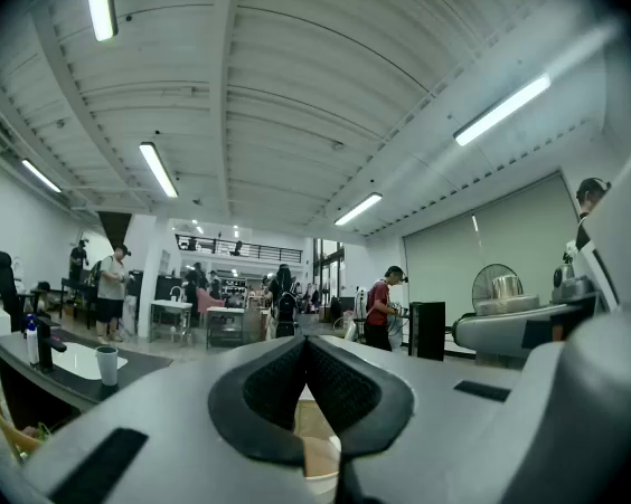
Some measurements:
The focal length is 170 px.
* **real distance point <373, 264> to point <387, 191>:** 229 cm
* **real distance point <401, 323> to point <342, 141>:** 356 cm
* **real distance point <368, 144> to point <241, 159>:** 163 cm
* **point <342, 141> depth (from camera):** 174 cm
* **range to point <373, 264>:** 451 cm
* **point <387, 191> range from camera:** 271 cm
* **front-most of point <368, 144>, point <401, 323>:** Point <368, 144>
